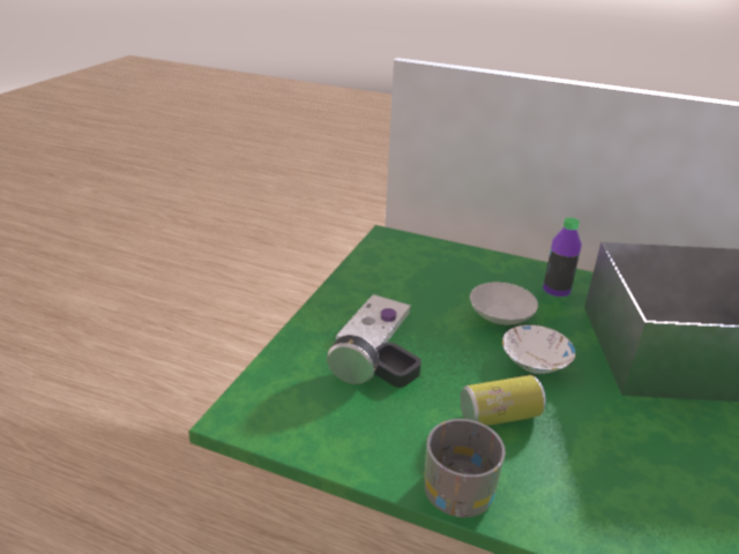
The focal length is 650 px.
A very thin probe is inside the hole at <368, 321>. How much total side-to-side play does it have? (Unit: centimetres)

2.8 cm

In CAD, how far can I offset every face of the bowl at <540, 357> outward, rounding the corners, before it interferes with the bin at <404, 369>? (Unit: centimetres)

15.2 cm

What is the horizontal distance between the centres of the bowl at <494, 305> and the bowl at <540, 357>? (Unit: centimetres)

15.1 cm

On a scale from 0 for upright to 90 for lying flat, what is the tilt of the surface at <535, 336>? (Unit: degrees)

41°

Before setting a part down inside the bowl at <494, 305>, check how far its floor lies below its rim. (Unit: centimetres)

3.5 cm

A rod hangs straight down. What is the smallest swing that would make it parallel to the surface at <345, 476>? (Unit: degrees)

90°

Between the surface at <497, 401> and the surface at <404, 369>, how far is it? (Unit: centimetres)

19.2 cm

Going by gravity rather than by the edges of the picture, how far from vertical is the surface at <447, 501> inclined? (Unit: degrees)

2°

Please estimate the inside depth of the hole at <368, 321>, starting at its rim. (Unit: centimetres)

1.5 cm

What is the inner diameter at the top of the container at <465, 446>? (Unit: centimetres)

10.0 cm

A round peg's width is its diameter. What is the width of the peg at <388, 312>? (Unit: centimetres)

3.1 cm

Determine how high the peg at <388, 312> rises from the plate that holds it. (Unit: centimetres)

1.1 cm

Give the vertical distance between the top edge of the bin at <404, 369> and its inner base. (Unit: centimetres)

1.8 cm

